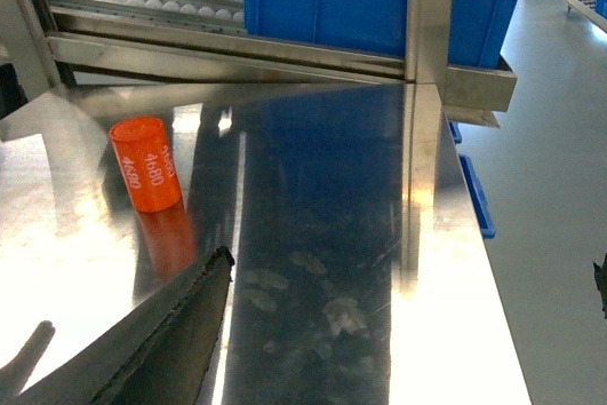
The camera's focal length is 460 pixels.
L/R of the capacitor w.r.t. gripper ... Left.
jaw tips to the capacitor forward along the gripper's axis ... 28.0 centimetres.
